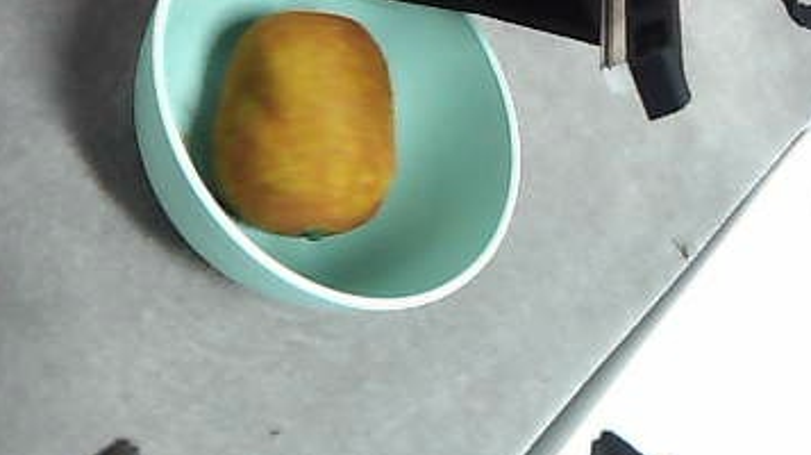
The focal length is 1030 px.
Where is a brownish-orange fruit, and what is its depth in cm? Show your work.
Location: (303, 119)
Edge pixels: (304, 12), (304, 235)
Apparent size = 235 − 12 = 223 px
Actual size ≈ 6.6 cm
Depth = focal length × actual size ÷ apparent size = 1030 × 6.6 ÷ 223 = 30.5 cm
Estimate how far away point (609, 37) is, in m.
0.274
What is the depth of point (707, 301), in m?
0.425
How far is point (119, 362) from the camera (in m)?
0.287
